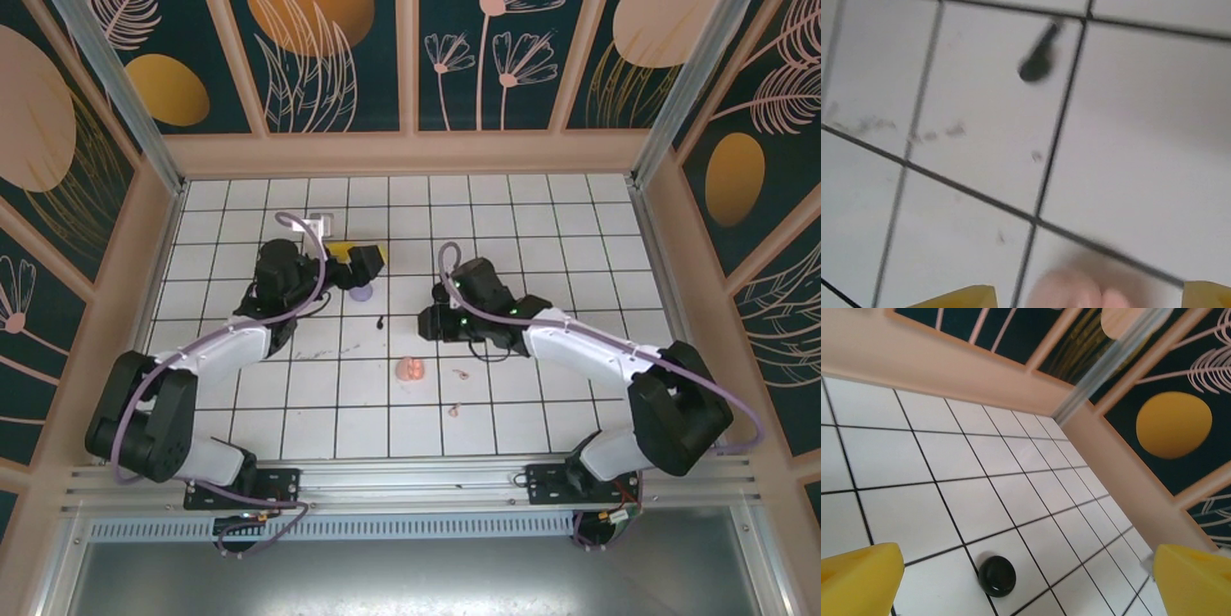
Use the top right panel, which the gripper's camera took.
**What's the vertical misalignment between the gripper heading and the black earbud at (1039, 54), seen in the wrist cam in millimeters? Number only. Positive means up.**
10

**Report the distance the black earbud at (1039, 54) lies ahead of the fingertips along the gripper's heading. (in millimeters) Number only.**
151

**gripper has to go right for the black earbud at (1039, 54)?**
No

